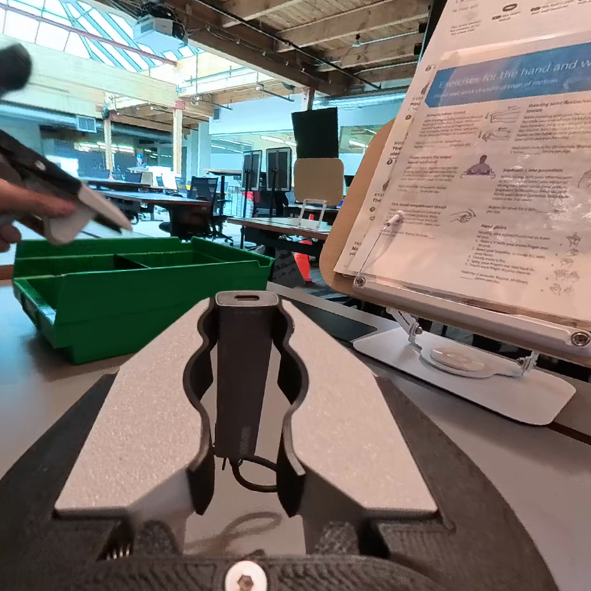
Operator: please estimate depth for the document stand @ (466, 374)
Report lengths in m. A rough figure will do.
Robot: 0.45
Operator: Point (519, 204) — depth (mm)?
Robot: 389
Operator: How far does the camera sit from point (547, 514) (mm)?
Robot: 261
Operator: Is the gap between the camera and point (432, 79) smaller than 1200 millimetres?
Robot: Yes.
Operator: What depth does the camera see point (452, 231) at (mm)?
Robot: 407
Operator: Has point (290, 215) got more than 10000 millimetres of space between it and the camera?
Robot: No.
